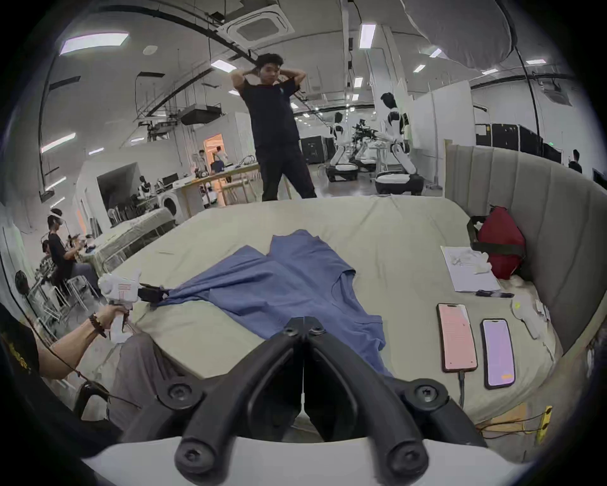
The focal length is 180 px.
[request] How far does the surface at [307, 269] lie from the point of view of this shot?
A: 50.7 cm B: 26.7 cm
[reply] A
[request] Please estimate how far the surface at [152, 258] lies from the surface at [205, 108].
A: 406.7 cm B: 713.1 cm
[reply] B
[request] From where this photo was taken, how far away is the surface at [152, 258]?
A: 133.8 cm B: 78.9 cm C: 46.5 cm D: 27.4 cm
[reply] B
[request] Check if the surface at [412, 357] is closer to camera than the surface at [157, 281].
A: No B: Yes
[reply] B
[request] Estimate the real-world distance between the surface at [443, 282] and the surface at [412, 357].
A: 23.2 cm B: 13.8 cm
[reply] A
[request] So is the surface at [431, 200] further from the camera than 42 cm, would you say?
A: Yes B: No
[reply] A
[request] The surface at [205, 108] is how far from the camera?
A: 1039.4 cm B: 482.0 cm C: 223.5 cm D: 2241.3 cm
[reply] B
